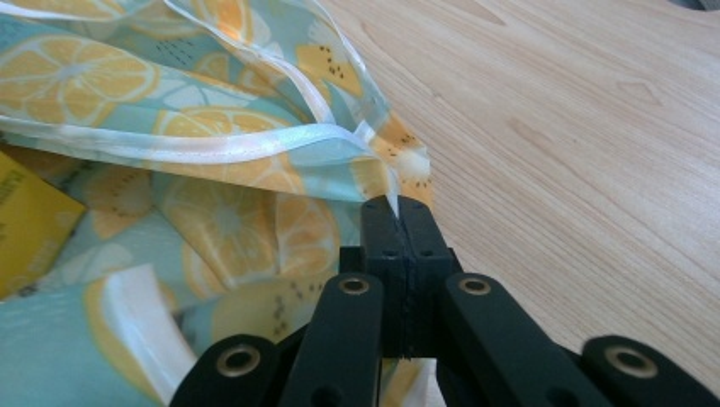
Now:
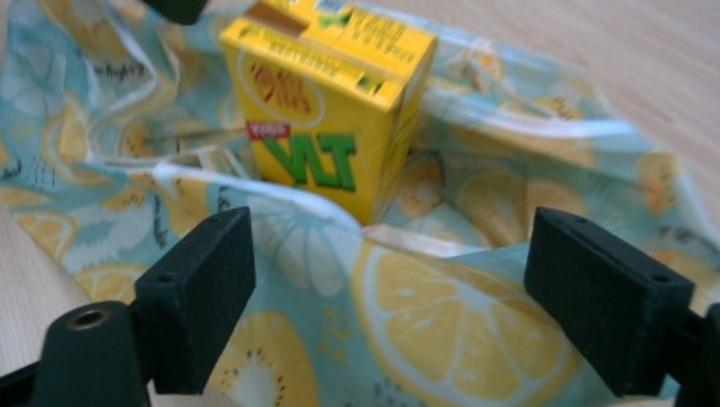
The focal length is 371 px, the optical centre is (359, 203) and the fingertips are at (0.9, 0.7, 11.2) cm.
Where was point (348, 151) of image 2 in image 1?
out of view
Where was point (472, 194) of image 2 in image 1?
[184, 199]
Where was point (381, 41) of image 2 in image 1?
out of view
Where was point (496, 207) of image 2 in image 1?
[214, 220]
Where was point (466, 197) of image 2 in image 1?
[175, 204]
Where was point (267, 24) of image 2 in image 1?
out of view
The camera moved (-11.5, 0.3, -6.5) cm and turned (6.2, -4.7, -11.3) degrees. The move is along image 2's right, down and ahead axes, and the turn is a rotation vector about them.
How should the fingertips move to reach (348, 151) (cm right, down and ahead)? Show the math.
In image 1: out of view, so can't triangulate
Depth by eye ≈ 13.5 cm
Right of the camera = (x - centre x) * depth / focal length = (348 - 359) * 13.5 / 371 = -0.4 cm
Down from the camera = (y - centre y) * depth / focal length = (151 - 203) * 13.5 / 371 = -1.9 cm
Offset = (right, down, depth) - fingertips = (-0.4, -1.9, 13.5) - (0.9, 0.7, 11.2) = (-1.3, -2.6, 2.3) cm
Between the fingers? no
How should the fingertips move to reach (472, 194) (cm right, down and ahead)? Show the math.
In image 1: (184, 199)
Lens distortion: small
Corrected for the turn = (184, 199) rotated by (-6.2, 4.7, 11.3) degrees = (220, 208)
Shift in x = 220 - 472 = -252 px
Pixels from centre = 220 - 359 = -139 px
Depth = (focal length * move right - pixels from centre * move ahead) / shift = (371 * (-11.5) - (-139) * (-6.5)) / (-252) = (-4266.5 - 903.5) / (-252) = -5170 / (-252) = 20.5 cm
Right of the camera = (x - centre x) * depth / focal length = (472 - 359) * 20.5 / 371 = 6.2 cm
Down from the camera = (y - centre y) * depth / focal length = (194 - 203) * 20.5 / 371 = -0.5 cm
Offset = (right, down, depth) - fingertips = (6.2, -0.5, 20.5) - (0.9, 0.7, 11.2) = (5.3, -1.2, 9.3) cm
Between the fingers? no
